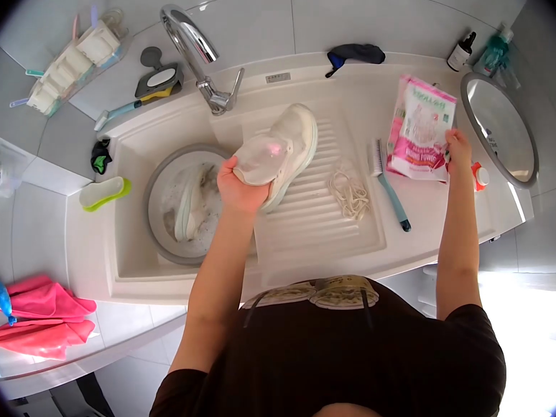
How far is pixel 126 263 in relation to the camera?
1.771ft

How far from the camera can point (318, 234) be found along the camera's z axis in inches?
19.94

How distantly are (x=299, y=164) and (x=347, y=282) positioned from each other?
0.249 metres

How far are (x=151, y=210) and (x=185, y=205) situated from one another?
0.172 m

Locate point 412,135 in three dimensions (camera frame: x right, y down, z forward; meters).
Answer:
(0.296, -0.162, 0.402)

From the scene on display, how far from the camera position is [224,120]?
0.589m

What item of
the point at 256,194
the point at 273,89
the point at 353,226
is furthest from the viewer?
the point at 273,89

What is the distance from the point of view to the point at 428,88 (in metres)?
0.377

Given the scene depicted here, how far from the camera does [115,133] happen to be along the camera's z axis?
576 millimetres

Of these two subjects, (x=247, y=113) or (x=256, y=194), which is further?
(x=247, y=113)

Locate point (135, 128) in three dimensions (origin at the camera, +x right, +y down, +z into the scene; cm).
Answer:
(-47.0, -26.2, 58.2)

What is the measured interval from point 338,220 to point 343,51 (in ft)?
1.608

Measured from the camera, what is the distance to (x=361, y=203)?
493 millimetres

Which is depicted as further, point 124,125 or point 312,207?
point 124,125

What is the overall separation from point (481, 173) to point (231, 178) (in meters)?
0.565

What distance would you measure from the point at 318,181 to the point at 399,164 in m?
0.198

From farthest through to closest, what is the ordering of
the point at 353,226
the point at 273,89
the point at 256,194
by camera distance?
the point at 273,89 → the point at 353,226 → the point at 256,194

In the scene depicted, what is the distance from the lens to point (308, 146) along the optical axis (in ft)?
1.342

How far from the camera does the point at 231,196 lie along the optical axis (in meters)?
0.375

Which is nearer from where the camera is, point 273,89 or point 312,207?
point 312,207

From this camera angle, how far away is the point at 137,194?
2.001 ft

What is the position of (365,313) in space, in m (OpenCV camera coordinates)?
(0.098, 0.117, 0.213)

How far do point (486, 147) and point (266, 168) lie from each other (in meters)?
0.526
